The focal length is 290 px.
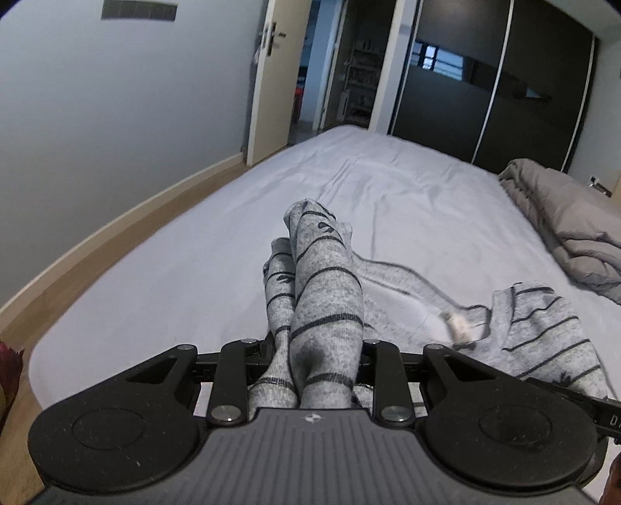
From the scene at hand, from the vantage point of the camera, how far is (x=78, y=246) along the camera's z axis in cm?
94.7

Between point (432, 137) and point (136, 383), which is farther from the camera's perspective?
point (432, 137)

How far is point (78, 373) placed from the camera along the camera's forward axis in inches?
8.73

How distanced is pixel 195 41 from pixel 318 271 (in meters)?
1.567

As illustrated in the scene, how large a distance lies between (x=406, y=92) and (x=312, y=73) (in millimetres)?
1570

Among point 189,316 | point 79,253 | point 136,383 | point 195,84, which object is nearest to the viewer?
point 136,383

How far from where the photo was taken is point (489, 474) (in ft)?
0.114

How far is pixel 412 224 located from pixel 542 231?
1.972 feet

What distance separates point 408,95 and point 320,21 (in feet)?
5.835

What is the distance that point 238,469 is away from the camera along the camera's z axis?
0.140 feet

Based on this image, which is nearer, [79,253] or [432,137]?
[79,253]

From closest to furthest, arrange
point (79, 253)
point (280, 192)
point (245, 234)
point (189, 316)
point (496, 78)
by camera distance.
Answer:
point (189, 316) < point (245, 234) < point (280, 192) < point (79, 253) < point (496, 78)

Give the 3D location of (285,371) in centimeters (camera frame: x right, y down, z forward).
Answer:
(-1.0, 4.1, 10.0)

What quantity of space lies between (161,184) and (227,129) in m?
0.613

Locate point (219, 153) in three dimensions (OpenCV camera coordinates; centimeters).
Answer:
(-60.9, -68.2, 172.3)

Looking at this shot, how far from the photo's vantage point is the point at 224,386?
2.80 inches

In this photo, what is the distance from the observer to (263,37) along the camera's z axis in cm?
147.3

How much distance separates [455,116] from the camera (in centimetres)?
207.4

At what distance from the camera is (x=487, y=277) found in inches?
19.58

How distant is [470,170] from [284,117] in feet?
5.525

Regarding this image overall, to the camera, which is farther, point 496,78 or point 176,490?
point 496,78

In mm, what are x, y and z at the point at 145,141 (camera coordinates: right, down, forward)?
(-787, -548, 1119)

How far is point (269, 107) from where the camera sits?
6.465 feet
